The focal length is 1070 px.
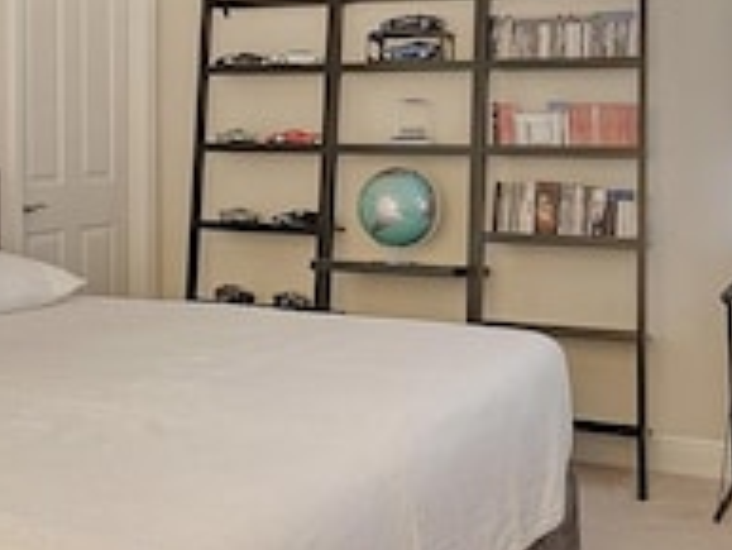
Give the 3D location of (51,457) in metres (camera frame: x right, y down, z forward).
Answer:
(-0.53, 0.30, 1.88)

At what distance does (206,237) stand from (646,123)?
199 cm

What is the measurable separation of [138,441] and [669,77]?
8.78 feet

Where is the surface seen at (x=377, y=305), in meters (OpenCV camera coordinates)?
(0.05, 0.11, 4.47)

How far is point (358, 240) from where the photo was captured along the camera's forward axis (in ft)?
14.7

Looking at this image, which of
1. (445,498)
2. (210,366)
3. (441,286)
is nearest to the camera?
(445,498)

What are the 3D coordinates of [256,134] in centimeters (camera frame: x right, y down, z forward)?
(-47, -62, 461)

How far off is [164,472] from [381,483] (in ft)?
1.20

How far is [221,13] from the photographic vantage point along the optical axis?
15.2 ft

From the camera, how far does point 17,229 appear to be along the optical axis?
13.5ft

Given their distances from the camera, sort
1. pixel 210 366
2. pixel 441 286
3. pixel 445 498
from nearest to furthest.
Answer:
1. pixel 445 498
2. pixel 210 366
3. pixel 441 286

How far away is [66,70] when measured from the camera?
4.33 meters

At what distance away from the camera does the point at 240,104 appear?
15.2 ft

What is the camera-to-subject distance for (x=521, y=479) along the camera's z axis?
2509mm

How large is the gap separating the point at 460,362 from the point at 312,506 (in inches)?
36.9

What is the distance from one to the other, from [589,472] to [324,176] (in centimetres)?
153

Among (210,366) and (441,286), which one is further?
(441,286)

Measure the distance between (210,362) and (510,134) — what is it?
1.92m

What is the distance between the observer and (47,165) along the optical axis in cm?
429

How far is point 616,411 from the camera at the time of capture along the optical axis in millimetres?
4122

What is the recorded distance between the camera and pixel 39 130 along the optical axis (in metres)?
4.23
